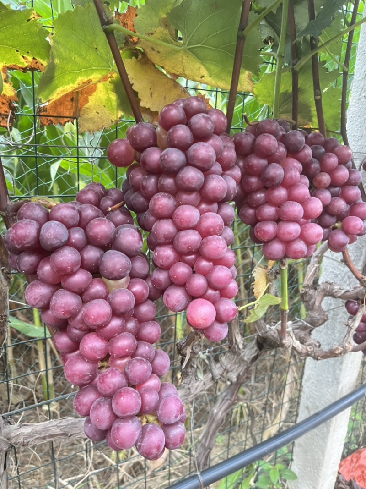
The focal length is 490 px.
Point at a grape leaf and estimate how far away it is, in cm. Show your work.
Position in the image: (75, 54)
Opposite edges: (55, 99), (94, 6)
Apparent size = sqrt((94 - 55)^2 + (99 - 6)^2) = 101 px
Real size: about 8.9 cm
Distance from the camera = focal length * real size / apparent size = 490 * 8.9 / 101 = 43.2 cm
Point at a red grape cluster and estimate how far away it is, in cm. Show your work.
Position in the image: (100, 315)
Opposite edges: (59, 204), (153, 458)
Apparent size = sqrt((153 - 59)^2 + (458 - 204)^2) = 271 px
Real size: about 19.1 cm
Distance from the camera = focal length * real size / apparent size = 490 * 19.1 / 271 = 34.5 cm
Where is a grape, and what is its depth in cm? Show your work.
Position in the image: (151, 442)
Opposite edges: (149, 459), (153, 423)
Apparent size = sqrt((153 - 149)^2 + (459 - 423)^2) = 36 px
Real size: about 2.5 cm
Distance from the camera = focal length * real size / apparent size = 490 * 2.5 / 36 = 34.0 cm
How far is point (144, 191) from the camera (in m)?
0.370
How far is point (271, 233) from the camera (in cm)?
42.6
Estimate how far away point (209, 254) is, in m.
0.347
